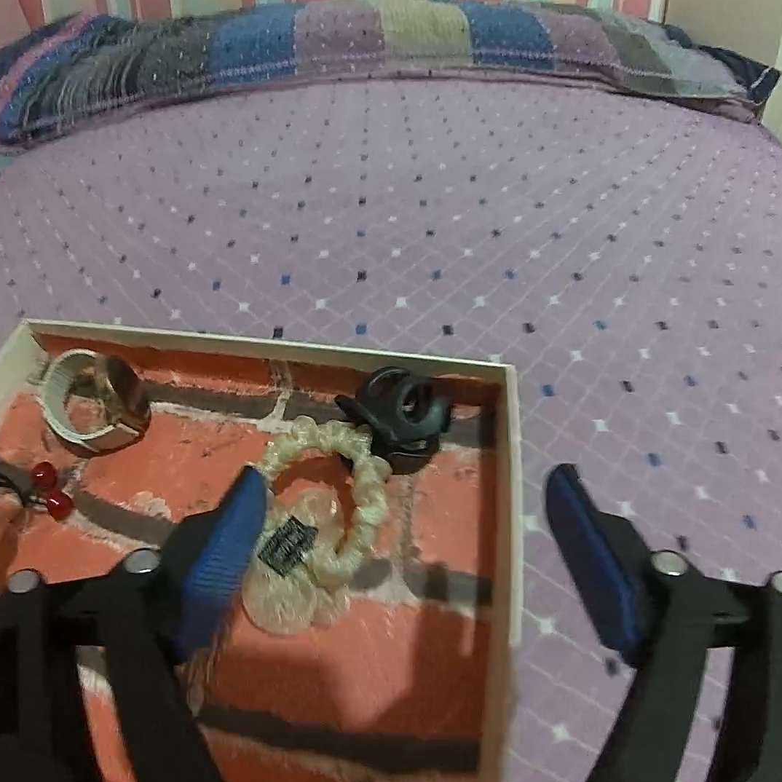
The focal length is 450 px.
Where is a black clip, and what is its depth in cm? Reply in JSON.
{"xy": [395, 401], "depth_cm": 19.7}
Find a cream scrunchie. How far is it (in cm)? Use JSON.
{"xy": [311, 595], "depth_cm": 16.5}
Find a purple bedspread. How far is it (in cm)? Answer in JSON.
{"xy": [743, 378], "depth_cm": 25.0}
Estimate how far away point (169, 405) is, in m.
0.237
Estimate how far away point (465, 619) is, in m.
0.165
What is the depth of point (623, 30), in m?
0.767
